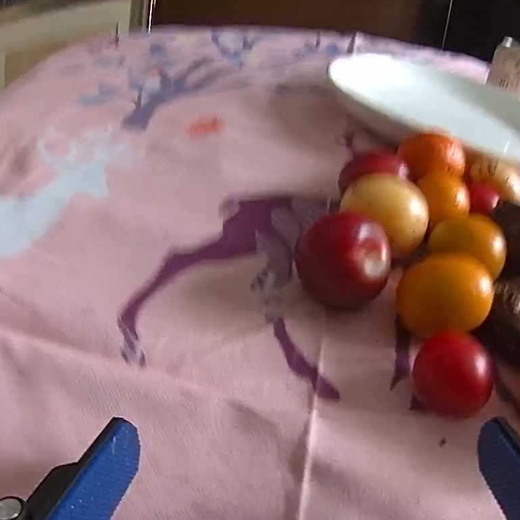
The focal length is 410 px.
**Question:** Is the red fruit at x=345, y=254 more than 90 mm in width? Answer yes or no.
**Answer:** no

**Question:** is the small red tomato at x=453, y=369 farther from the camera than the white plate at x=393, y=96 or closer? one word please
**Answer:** closer

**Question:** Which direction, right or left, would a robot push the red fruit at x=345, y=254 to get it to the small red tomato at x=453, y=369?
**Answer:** right

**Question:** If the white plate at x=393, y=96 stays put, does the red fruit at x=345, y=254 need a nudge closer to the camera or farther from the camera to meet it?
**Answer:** farther

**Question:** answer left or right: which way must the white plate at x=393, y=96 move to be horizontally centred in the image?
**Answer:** left

